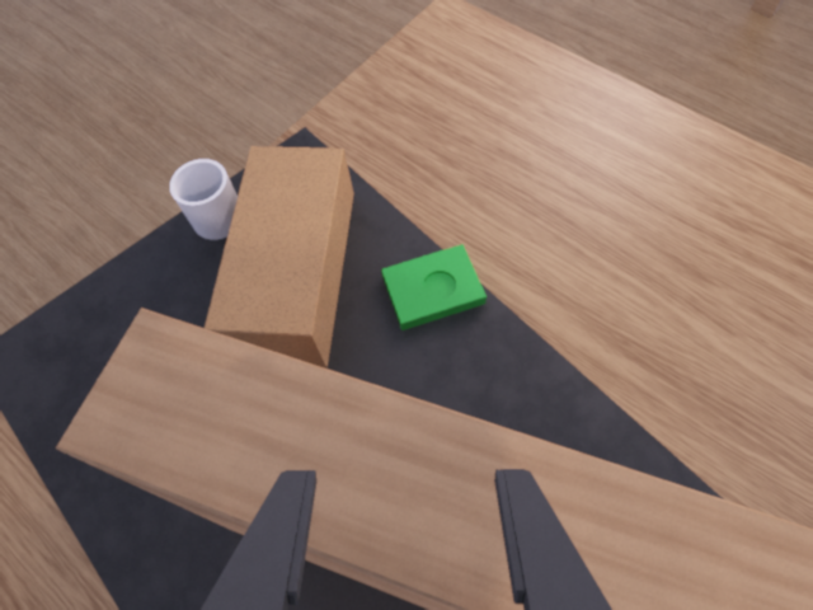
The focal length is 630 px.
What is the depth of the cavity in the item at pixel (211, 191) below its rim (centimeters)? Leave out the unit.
4
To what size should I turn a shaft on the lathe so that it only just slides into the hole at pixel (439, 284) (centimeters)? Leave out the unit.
2
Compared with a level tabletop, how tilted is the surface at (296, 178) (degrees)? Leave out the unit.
0
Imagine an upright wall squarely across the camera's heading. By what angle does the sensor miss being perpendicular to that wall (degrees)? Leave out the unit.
28
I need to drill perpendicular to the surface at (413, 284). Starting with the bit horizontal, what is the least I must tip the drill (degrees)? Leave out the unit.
90
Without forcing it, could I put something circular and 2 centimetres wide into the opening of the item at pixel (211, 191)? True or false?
True.
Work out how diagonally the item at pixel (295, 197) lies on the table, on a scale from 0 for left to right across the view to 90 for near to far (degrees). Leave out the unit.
85
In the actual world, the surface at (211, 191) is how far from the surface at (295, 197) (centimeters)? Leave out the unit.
10
